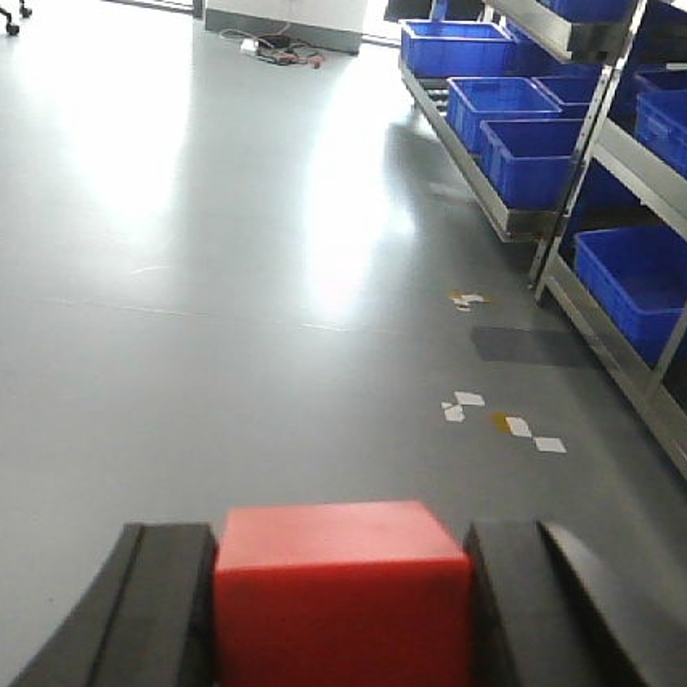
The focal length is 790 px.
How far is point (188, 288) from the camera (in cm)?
212.9
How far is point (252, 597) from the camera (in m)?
0.095
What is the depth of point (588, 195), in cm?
224.4
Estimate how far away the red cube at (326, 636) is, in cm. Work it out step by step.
Real size ≈ 3.1 cm
Edge pixels: (217, 638), (469, 635)
Size in the image = √((469 - 217)² + (638 - 635)²) = 252 px
Distance = focal length × real size / size in the image = 790 × 3.1 / 252 = 9.7 cm
